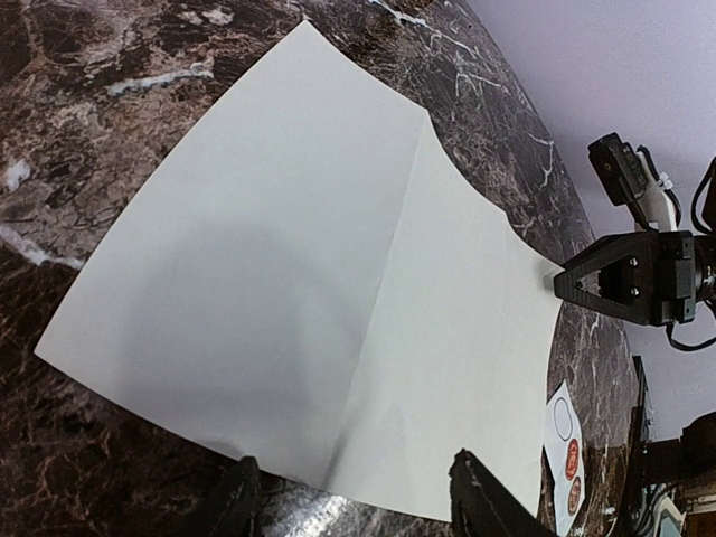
<question>Tell me: pixel (x=19, y=234) or pixel (x=318, y=232), which is nearer the camera?</question>
<answer>pixel (x=19, y=234)</answer>
<question>What's the distance to pixel (x=169, y=333) from the camera position?</question>
<answer>9.3 cm</answer>
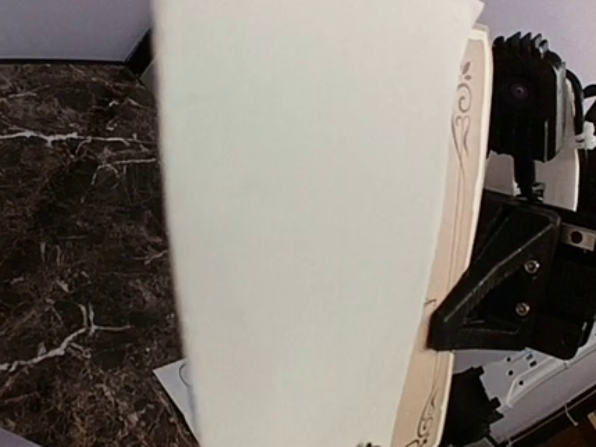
<question>Tell me: pixel (x=570, y=88) or pixel (x=39, y=407), which is nearer the camera?</question>
<answer>pixel (x=570, y=88)</answer>
<question>What's the distance to pixel (x=135, y=86) from the camera position?</question>
<answer>74.7 cm</answer>
